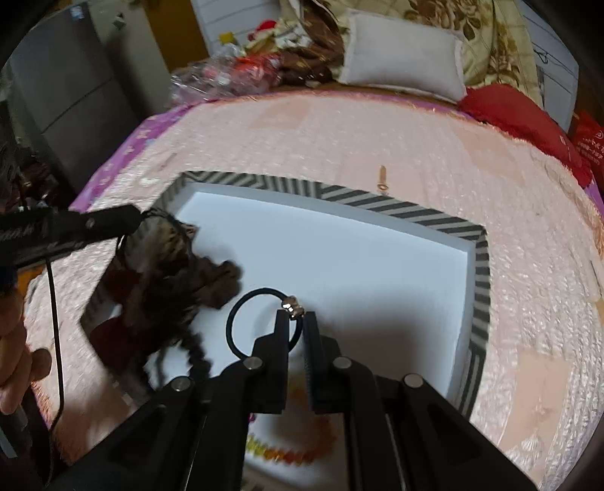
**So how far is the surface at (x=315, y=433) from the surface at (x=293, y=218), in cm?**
About 18.2 cm

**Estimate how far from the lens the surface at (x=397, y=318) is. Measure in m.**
About 0.150 m

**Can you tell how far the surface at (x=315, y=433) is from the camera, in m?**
About 0.117 m

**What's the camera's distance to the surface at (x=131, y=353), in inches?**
About 5.9 in

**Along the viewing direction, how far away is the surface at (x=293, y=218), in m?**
About 0.219 m

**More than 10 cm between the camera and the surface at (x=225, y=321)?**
Yes

